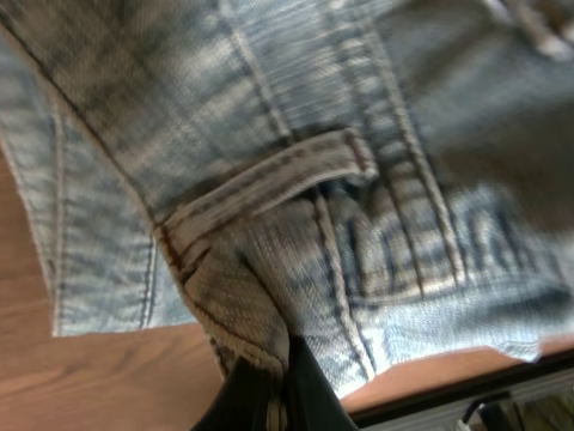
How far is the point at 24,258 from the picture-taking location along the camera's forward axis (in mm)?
183

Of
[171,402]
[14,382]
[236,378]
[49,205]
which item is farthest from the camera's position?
[171,402]

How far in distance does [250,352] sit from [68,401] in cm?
26.2

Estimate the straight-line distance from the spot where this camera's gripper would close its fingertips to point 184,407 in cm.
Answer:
26.6

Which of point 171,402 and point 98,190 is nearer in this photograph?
point 98,190

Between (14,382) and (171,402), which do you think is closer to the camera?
(14,382)

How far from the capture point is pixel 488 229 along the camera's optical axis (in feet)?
0.647

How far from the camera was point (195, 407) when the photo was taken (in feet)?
1.050

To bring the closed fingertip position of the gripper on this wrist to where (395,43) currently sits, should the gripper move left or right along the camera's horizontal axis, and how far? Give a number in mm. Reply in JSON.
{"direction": "right", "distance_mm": 47}

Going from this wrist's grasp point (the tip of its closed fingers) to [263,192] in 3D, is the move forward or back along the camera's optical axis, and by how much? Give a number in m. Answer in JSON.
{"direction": "forward", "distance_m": 0.067}

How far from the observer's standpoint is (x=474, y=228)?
7.66 inches

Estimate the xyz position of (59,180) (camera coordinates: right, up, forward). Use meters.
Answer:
(-0.093, 0.014, 0.156)

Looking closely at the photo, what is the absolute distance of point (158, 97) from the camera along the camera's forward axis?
5.77 inches

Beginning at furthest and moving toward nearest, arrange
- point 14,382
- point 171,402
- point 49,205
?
point 171,402 > point 14,382 > point 49,205

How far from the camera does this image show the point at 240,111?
0.518ft

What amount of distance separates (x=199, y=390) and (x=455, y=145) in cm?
25.5

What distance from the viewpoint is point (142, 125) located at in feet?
0.489

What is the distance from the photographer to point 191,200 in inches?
6.44

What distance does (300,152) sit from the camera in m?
0.166

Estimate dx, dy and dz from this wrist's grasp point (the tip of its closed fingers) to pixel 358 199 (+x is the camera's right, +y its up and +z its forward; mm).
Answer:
(35, 41, 81)

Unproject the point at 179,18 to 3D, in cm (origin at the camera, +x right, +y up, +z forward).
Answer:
(-3.7, 6.9, 13.4)

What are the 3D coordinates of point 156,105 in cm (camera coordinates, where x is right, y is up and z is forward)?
(-5.0, 4.2, 14.8)

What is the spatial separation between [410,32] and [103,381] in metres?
0.280

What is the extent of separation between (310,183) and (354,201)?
0.024 meters

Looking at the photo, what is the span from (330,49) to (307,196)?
6.0 centimetres

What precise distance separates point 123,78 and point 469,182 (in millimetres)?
161
